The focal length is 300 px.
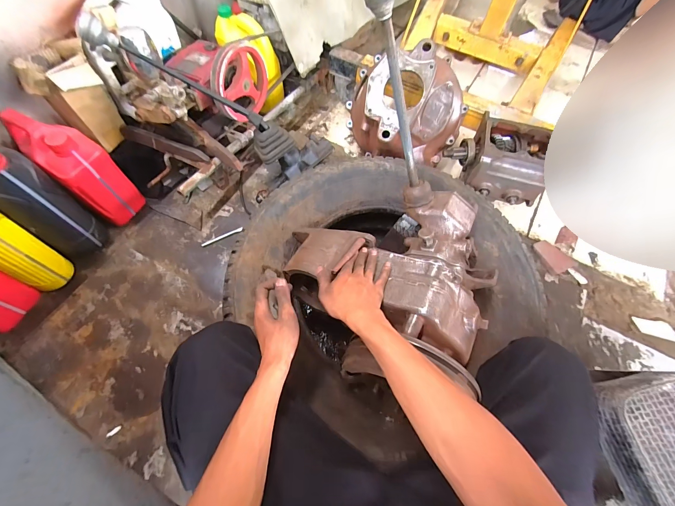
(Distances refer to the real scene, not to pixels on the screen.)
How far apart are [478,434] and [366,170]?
61.5 centimetres

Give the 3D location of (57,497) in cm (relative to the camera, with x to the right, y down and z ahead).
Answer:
(-32.2, 28.1, 34.2)

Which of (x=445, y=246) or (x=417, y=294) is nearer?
(x=417, y=294)

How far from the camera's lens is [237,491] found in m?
0.326

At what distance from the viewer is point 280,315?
432 mm

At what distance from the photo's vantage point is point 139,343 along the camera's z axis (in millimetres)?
716

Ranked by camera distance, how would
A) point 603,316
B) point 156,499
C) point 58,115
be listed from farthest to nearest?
point 603,316 → point 58,115 → point 156,499

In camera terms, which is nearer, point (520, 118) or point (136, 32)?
point (136, 32)

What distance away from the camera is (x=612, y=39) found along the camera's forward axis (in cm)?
121.7

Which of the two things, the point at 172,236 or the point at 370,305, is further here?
the point at 172,236

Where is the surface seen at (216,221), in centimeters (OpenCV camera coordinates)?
(-35.6, -9.4, 87.5)

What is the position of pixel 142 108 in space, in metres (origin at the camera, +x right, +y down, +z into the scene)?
(-0.467, -0.346, 0.711)

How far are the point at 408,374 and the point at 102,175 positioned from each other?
82.2 cm

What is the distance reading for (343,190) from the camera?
759 mm

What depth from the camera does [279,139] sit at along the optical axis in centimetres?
79.2

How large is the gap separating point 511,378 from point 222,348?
1.486 feet

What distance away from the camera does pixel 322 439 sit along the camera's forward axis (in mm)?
422

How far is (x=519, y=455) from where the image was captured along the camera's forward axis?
27.5 centimetres

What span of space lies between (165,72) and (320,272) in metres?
0.588

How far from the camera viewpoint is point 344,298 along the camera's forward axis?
0.438m

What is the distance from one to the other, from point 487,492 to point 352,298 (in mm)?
252

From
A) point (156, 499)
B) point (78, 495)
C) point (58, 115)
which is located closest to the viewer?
point (78, 495)

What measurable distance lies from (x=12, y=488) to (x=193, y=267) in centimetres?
53.7
